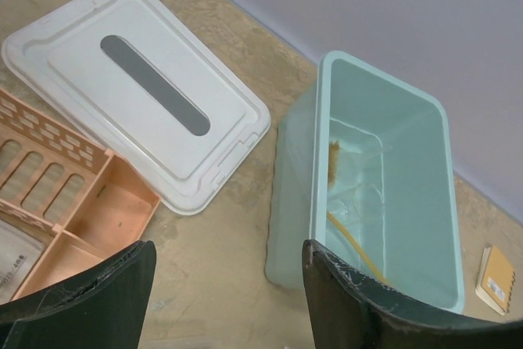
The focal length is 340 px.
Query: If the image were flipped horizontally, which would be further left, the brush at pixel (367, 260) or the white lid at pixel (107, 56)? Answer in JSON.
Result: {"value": "the brush"}
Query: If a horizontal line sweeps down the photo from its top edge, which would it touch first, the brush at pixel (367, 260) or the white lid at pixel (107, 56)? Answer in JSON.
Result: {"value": "the white lid"}
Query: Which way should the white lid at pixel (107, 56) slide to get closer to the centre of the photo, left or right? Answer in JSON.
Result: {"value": "right"}
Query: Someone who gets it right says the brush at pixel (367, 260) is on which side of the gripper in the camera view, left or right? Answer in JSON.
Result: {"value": "right"}
